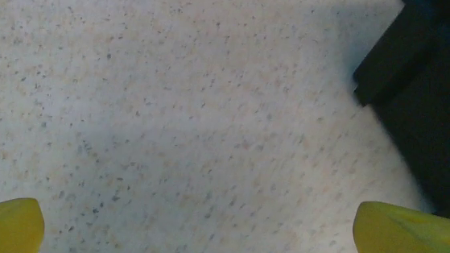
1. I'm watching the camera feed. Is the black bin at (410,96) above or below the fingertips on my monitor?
above
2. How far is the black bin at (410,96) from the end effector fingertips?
~16.9 cm
